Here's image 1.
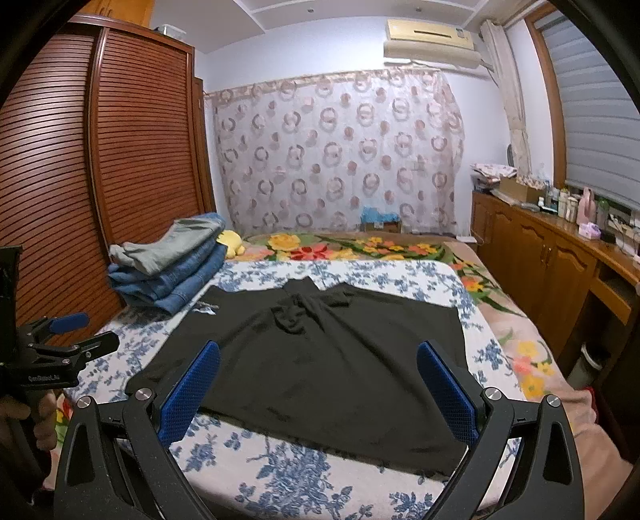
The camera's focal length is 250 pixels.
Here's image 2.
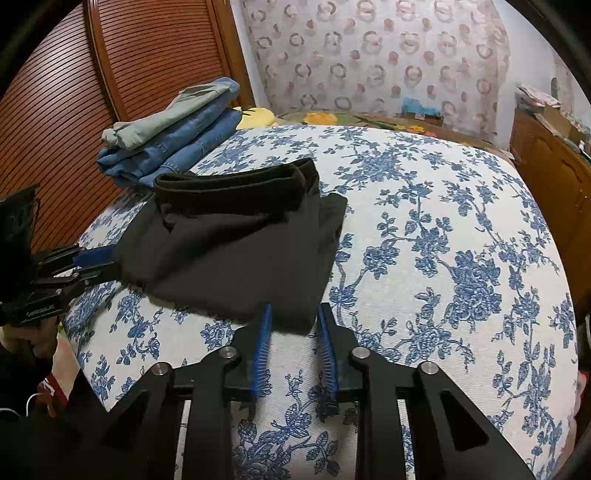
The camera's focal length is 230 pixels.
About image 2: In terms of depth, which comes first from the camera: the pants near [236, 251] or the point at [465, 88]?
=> the pants near [236, 251]
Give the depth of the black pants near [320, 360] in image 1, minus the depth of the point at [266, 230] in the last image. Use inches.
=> 4.7 inches
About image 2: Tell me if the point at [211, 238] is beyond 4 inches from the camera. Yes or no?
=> yes
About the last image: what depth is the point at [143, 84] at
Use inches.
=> 24.7 inches
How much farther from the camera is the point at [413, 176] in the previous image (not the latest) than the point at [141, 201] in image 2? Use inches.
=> 62.2 inches
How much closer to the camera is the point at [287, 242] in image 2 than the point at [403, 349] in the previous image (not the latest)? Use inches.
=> 5.0 inches
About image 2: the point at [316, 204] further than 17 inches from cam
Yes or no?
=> no
